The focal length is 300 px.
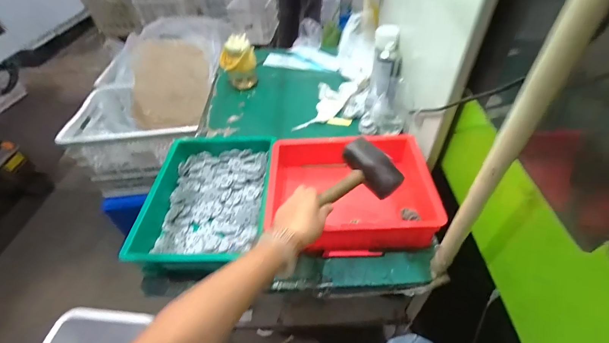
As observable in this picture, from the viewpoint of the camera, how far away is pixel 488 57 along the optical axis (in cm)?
53.1

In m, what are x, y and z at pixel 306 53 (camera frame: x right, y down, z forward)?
(0.010, -0.499, 1.264)

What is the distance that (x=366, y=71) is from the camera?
1103 mm

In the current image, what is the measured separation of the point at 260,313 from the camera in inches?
31.27

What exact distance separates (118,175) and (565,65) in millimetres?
1369

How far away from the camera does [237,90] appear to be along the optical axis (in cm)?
110.4

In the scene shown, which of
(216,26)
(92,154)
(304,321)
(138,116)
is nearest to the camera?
(304,321)

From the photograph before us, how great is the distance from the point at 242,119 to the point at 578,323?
90.4 cm

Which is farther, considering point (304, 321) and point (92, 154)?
point (92, 154)

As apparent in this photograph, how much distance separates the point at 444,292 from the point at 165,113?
1323mm

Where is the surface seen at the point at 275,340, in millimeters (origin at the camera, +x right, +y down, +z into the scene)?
(-113, 662, 1171)

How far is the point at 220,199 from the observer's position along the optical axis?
2.313 ft

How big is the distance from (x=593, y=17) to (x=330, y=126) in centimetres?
71.2

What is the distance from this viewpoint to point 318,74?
3.785 ft

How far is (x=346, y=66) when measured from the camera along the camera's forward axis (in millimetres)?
1154

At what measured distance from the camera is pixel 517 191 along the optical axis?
18.36 inches

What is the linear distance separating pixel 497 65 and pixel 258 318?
782mm

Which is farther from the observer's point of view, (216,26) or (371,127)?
(216,26)

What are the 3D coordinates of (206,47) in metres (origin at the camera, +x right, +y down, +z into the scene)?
(-0.483, -0.611, 1.473)

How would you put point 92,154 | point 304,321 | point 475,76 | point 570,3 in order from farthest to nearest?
point 92,154 > point 304,321 > point 475,76 > point 570,3

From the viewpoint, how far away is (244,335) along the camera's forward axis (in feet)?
3.641

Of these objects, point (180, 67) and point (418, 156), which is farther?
point (180, 67)

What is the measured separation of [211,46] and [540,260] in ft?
4.993
